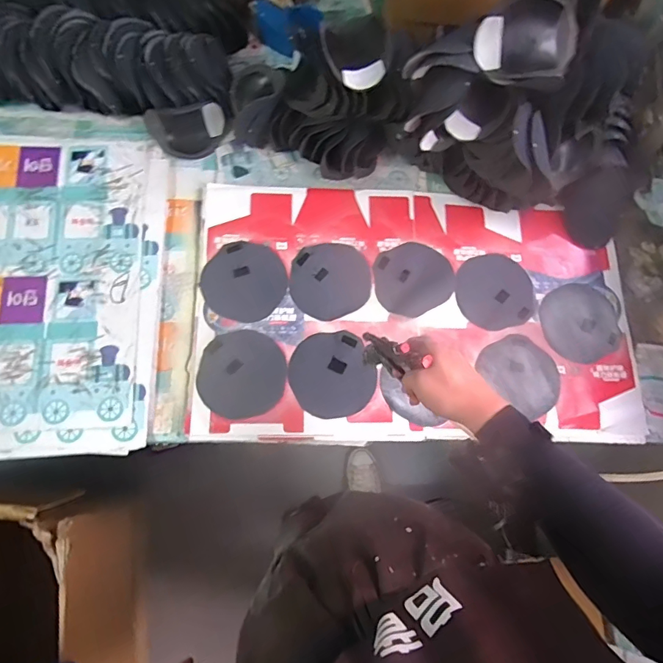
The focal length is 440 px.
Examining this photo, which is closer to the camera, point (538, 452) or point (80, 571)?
point (538, 452)

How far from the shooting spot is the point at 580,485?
42.7 cm

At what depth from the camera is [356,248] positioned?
2.731 ft

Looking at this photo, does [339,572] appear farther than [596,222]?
No

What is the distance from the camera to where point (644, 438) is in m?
0.79

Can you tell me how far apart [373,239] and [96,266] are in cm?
50.9

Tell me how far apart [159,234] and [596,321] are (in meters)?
0.84

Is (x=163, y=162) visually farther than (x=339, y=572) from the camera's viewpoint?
Yes

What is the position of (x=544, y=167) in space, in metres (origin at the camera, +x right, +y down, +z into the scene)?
(0.351, -0.270, 0.726)

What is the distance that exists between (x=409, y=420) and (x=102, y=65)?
0.85m

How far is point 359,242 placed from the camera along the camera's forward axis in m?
0.84

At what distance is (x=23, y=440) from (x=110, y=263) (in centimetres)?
32.4

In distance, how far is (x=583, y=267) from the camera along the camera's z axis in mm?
871

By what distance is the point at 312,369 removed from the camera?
2.521 ft

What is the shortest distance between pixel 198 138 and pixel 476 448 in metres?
0.77

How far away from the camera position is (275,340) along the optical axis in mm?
772

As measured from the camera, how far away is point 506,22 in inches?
25.37

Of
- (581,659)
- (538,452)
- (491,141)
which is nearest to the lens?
(581,659)

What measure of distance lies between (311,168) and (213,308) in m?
0.34

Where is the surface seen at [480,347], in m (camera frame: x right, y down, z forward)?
(0.268, 0.029, 0.796)

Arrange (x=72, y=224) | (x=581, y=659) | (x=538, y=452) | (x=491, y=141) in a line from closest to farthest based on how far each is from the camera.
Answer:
(x=581, y=659) < (x=538, y=452) < (x=491, y=141) < (x=72, y=224)

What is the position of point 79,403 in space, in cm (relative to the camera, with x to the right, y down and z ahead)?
(-41.3, 11.8, 72.2)

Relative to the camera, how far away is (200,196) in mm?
853
